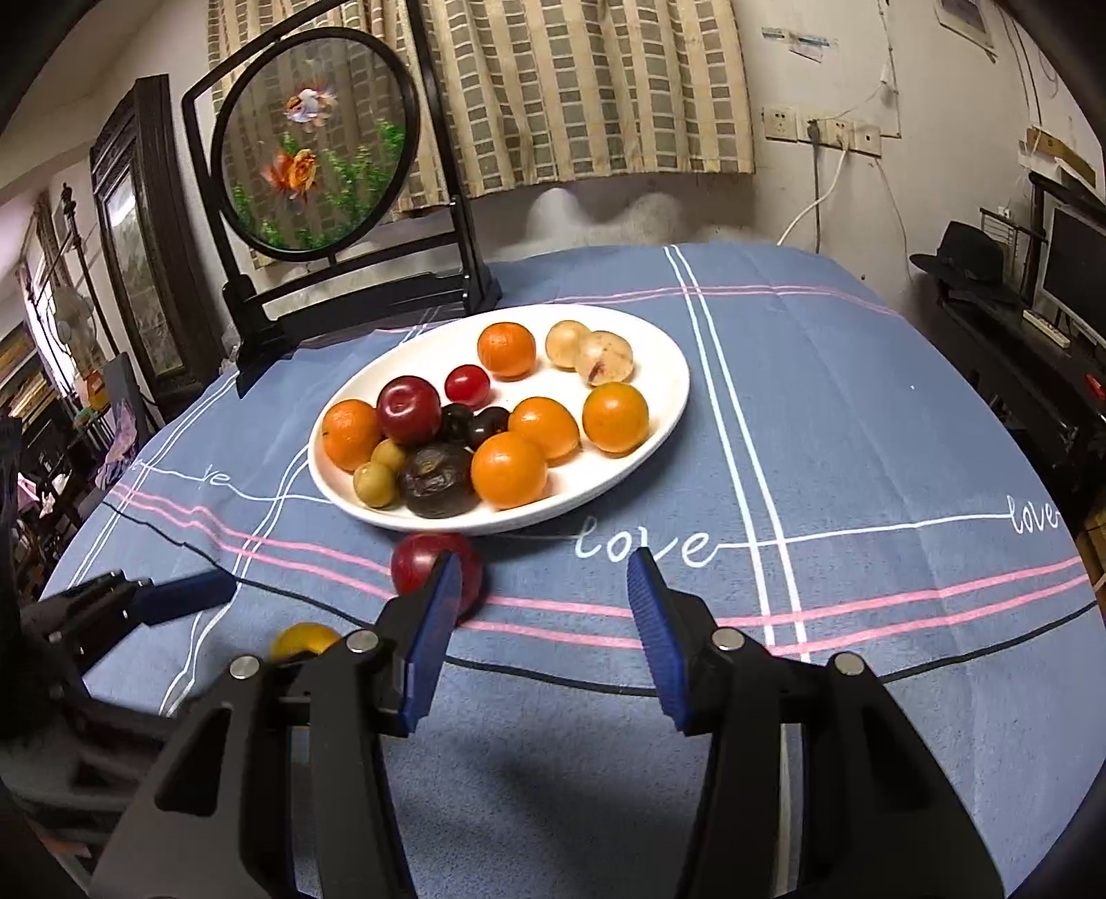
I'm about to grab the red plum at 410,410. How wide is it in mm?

About 35 mm.

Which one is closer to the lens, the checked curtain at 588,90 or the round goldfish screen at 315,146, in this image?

The round goldfish screen.

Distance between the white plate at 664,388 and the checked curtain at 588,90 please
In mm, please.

About 826 mm.

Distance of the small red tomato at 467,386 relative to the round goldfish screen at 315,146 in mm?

About 360 mm.

